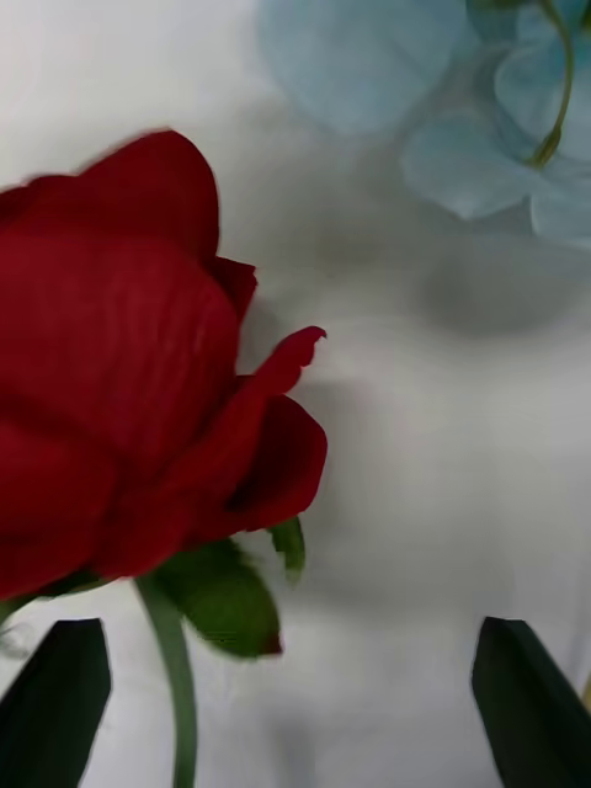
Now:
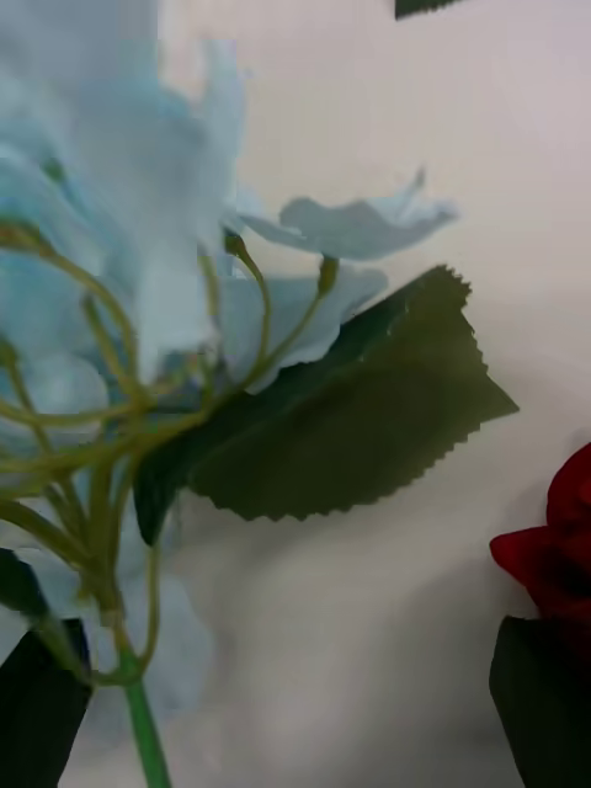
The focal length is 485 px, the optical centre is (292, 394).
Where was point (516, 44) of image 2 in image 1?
out of view
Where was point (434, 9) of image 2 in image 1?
out of view
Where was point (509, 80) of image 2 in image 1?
out of view
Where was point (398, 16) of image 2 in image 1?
out of view
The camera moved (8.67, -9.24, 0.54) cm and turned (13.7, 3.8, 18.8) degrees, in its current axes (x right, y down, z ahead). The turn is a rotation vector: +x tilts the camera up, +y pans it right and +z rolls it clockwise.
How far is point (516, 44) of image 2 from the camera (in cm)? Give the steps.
Match in image 1: out of view, so can't triangulate
Depth by eye ≈ 16.6 cm
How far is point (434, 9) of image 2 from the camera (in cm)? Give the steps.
Match in image 1: out of view, so can't triangulate
Depth by eye ≈ 16.8 cm
